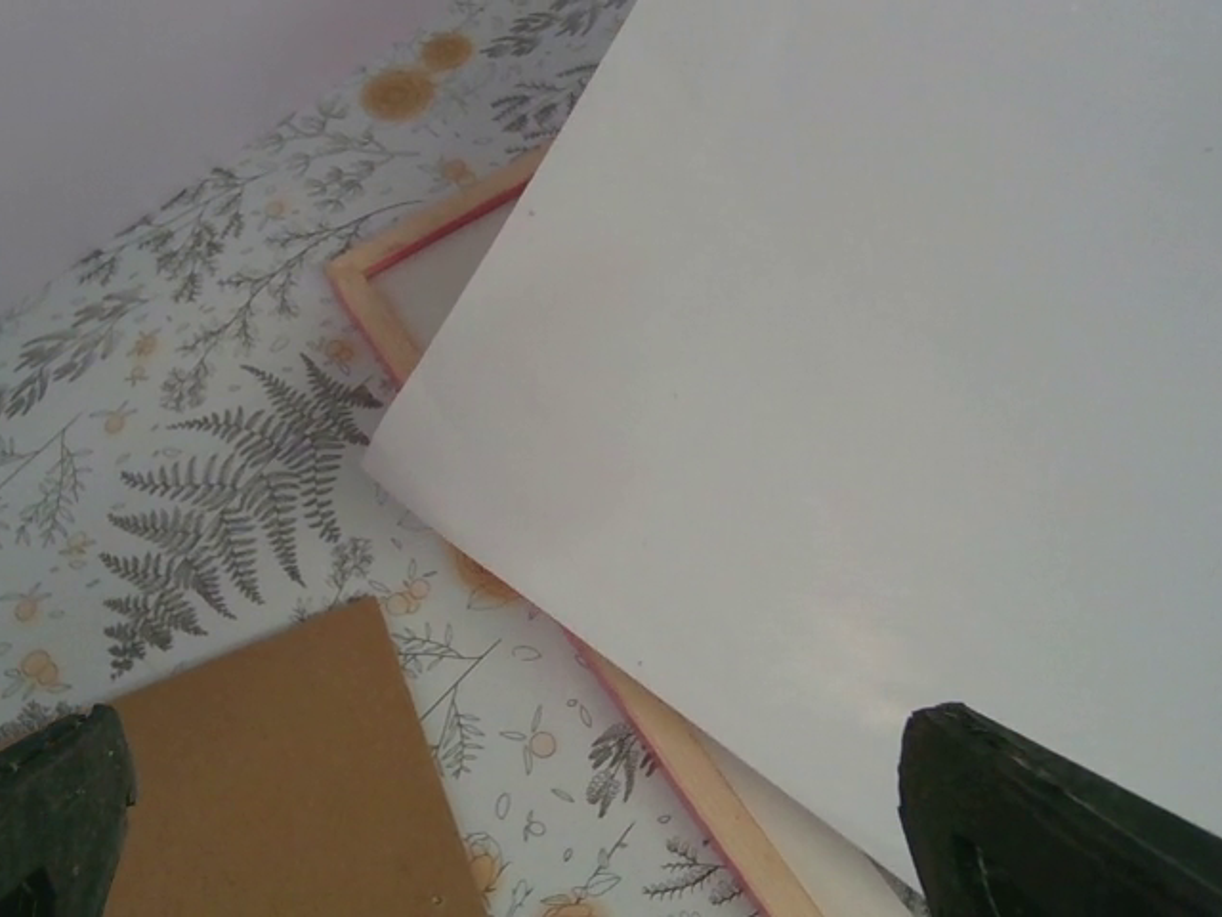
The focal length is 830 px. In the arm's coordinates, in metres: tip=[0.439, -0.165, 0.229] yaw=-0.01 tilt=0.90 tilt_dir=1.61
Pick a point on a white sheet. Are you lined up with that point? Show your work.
White sheet: pixel (846, 409)
Spot straight below the gripper: (553, 828)
Offset right in the picture ≈ 0.096 m
Offset up in the picture ≈ 0.114 m
Picture right, in the arm's axes = (cos(yaw), sin(yaw)) = (cos(-0.01), sin(-0.01)) = (1.000, -0.010)
Picture up, in the arm's axes = (-sin(yaw), cos(yaw)) = (0.010, 1.000)
Move = offset right * picture right + offset up * picture up = 0.096 * (1.000, -0.010) + 0.114 * (0.010, 1.000) = (0.097, 0.113) m
Goal = tip + move = (0.439, -0.165) + (0.097, 0.113) = (0.536, -0.052) m
Length of the move = sqrt(0.097^2 + 0.113^2) = 0.149 m
Lined up (within 0.02 m)? 0.149 >= 0.02, so no
